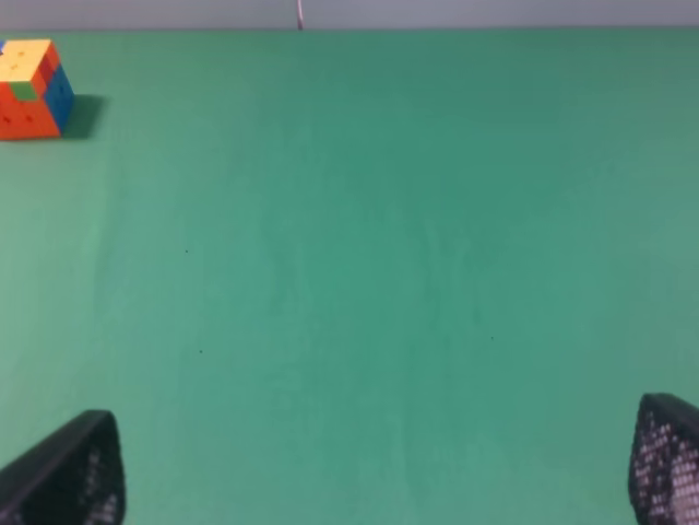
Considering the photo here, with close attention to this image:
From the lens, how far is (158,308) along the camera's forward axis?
0.447 m

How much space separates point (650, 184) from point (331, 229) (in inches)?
9.96

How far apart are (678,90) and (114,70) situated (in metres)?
0.518

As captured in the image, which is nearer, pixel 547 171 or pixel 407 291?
pixel 407 291

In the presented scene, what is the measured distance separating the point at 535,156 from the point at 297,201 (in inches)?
7.84

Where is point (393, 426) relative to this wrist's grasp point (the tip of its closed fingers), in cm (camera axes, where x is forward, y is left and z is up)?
(27.0, -2.2, -6.5)

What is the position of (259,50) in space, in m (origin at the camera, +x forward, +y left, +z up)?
(0.651, 0.090, 0.207)

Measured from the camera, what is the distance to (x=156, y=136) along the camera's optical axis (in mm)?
565

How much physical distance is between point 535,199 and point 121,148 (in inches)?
13.31

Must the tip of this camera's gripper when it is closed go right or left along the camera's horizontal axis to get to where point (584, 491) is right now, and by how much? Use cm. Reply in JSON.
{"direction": "right", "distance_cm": 12.4}

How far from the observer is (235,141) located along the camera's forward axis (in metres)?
0.561

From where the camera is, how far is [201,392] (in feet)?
1.331

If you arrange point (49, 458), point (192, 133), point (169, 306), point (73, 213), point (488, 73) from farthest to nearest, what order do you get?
point (488, 73)
point (192, 133)
point (73, 213)
point (169, 306)
point (49, 458)

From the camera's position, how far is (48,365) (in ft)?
1.374

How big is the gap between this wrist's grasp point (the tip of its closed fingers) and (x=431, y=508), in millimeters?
263

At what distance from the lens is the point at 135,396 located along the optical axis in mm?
404

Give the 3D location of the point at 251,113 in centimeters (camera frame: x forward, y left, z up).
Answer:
(58.6, 8.8, 13.2)

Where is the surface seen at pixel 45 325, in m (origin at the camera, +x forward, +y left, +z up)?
(0.439, 0.200, -0.040)

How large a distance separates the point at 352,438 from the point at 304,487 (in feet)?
0.128

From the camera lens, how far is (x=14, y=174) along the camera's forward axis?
21.01 inches

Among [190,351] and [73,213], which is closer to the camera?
[190,351]

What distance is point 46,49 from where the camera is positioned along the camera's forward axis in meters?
0.537

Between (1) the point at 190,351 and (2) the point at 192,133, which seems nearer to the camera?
(1) the point at 190,351

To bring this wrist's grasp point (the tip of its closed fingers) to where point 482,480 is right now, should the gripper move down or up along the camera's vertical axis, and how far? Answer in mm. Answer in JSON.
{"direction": "down", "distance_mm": 90}

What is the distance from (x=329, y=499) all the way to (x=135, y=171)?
31.1 cm

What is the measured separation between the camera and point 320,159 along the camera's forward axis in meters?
0.546

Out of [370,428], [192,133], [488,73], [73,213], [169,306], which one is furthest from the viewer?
[488,73]
